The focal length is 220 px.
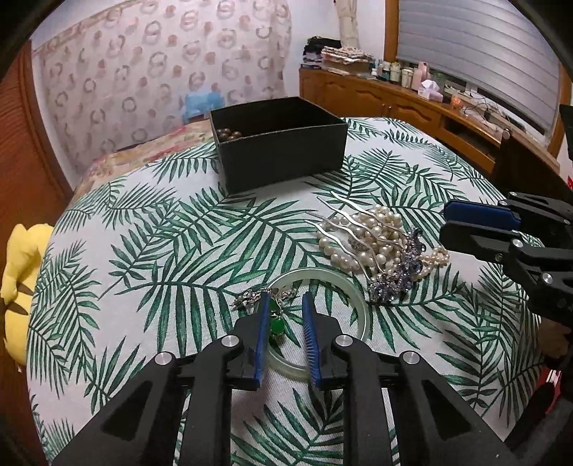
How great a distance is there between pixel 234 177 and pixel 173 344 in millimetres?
149

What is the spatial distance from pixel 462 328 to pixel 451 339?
0.016m

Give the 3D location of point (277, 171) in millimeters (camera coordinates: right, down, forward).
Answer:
(-8, -71, 206)

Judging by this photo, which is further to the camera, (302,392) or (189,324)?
(189,324)

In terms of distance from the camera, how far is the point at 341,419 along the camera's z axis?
3.56 inches

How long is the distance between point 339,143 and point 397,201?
0.084 m

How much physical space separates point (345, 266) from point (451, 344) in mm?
101

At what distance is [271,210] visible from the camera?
19.3 centimetres

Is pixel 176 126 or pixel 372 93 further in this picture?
pixel 176 126

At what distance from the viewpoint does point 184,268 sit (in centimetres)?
15.6

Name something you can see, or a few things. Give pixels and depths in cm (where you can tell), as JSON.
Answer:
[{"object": "cloth", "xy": [150, 229], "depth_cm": 18.3}, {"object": "wooden sideboard", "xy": [394, 97], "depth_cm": 103.2}, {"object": "shuttered window", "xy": [476, 50]}, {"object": "pale green bangle", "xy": [353, 290]}, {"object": "silver-and-green pendant", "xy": [276, 323]}, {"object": "silver wavy-pronged comb", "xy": [344, 215], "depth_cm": 18.2}]

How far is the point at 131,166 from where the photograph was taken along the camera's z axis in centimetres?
88.8

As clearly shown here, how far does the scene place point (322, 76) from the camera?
1490mm

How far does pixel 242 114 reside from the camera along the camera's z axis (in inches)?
10.02

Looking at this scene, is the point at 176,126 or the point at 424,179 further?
the point at 176,126

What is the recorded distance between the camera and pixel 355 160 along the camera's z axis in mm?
249

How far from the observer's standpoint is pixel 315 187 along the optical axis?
213 millimetres

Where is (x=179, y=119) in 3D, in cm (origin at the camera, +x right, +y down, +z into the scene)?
(-95.9, -112.7, 158.8)
